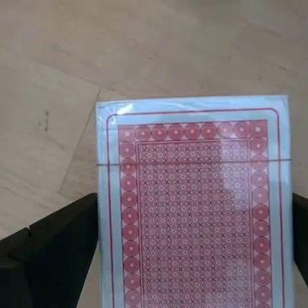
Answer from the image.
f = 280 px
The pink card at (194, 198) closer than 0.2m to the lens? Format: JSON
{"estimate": true}
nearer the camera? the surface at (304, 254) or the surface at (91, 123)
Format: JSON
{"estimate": "surface at (304, 254)"}
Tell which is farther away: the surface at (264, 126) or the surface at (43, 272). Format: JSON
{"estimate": "surface at (264, 126)"}
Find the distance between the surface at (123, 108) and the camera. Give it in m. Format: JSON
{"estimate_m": 0.095}
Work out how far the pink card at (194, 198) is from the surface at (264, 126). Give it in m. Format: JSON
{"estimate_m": 0.034}
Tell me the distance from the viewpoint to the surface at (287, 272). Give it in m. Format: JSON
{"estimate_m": 0.091}
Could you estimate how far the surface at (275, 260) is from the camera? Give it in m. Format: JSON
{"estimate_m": 0.091}
